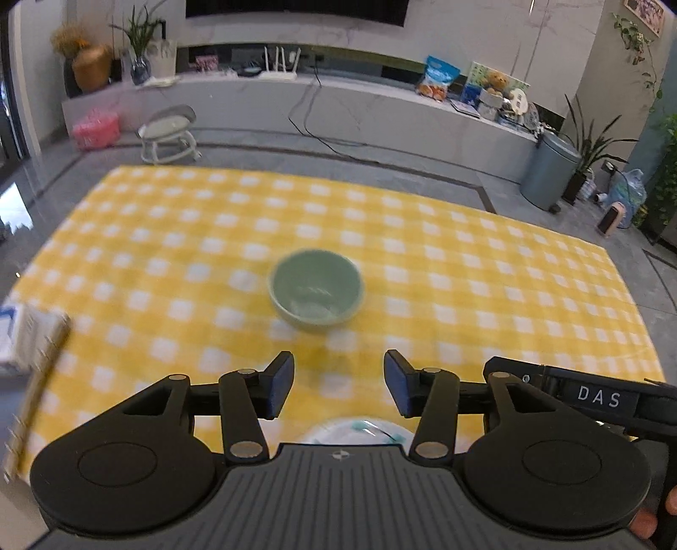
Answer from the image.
Check the photo: how much farther is pixel 562,316 than pixel 380,427? Round it. Reply in plain English.
From the viewpoint, pixel 562,316 is farther than pixel 380,427 by approximately 0.14 m.
In this picture, how far from the camera is pixel 577,177? Round it. Reply in plain English.
Measured from the camera, pixel 577,177 is 1.47 m away.
Give me the depth of pixel 581,302. Round it. Reply in plain English.
From the viewpoint of this photo, pixel 581,302 is 0.43 m away.
Is it the case that pixel 408,431 is closer to the camera than pixel 268,47?
Yes.
